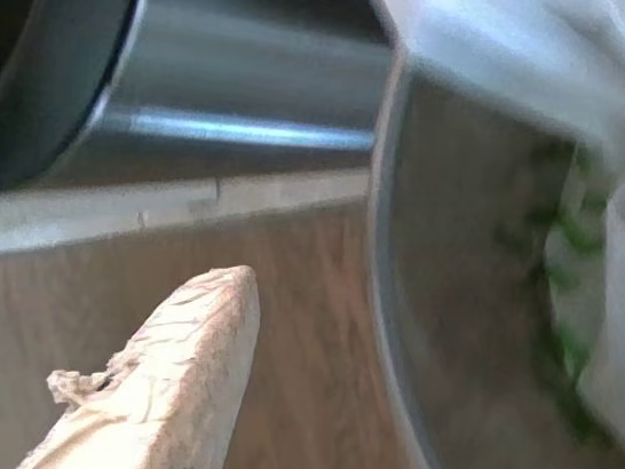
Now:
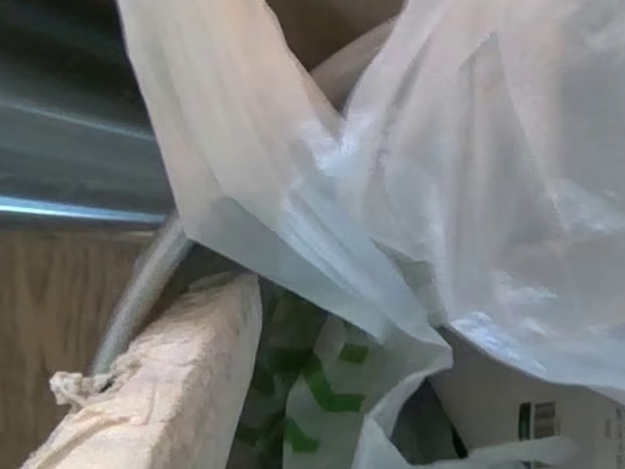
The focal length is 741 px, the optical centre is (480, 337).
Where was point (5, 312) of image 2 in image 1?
[316, 282]
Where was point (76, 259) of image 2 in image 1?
[361, 224]
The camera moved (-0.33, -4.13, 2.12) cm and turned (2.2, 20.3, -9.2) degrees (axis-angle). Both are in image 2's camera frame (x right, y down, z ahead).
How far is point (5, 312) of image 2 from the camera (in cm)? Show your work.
In image 1: (316, 282)
Lens distortion: small
Corrected for the turn = (316, 282) rotated by (-2.2, -20.3, 9.2) degrees = (16, 251)
Parallax in y = 251 - 312 = -61 px
Pixels from centre = 251 - 337 = -86 px
Depth = (focal length · move down - pixels from centre · move ahead) / parallax = (741 · (-4.13) - (-86) · 2.12) / (-61) = (-3060.33 - (-182.32)) / (-61) = -2878.01 / (-61) = 47.2 cm
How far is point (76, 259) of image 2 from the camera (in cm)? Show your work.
In image 1: (361, 224)
Lens distortion: small
Corrected for the turn = (361, 224) rotated by (-2.2, -20.3, 9.2) degrees = (86, 198)
Parallax in y = 198 - 259 = -61 px
Pixels from centre = 198 - 337 = -139 px
Depth = (focal length · move down - pixels from centre · move ahead) / parallax = (741 · (-4.13) - (-139) · 2.12) / (-61) = (-3060.33 - (-294.68)) / (-61) = -2765.65 / (-61) = 45.3 cm
